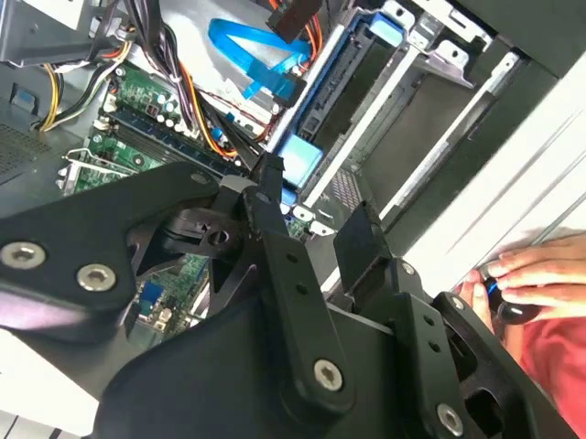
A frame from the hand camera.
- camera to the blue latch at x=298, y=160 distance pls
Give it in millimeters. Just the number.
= 217
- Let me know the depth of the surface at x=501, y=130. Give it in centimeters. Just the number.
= 18.8
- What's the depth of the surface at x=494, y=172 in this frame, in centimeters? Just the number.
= 38.4
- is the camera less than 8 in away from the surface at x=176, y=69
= No
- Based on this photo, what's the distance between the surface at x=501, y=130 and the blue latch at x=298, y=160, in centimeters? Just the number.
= 11.0
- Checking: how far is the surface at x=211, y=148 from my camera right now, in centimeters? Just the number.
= 33.7
